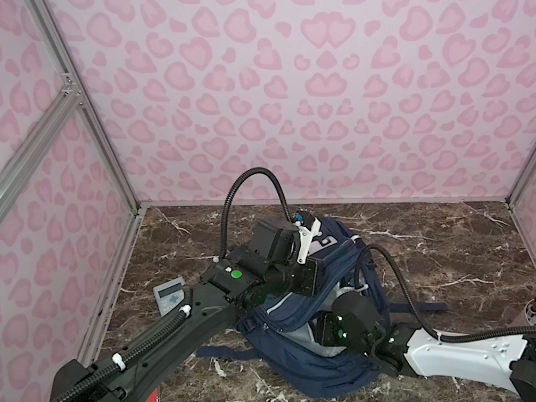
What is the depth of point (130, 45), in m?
0.903
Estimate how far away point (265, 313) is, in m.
0.813
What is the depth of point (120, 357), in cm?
43.8
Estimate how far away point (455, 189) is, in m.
1.248
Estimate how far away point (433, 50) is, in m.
0.927
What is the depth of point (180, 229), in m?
1.172
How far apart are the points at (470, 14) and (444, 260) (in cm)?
59.3
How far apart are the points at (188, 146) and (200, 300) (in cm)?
69.6
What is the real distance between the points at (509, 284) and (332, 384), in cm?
55.7
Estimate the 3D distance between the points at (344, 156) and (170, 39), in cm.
53.2
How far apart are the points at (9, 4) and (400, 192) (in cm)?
104.5
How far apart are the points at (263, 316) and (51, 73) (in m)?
0.726
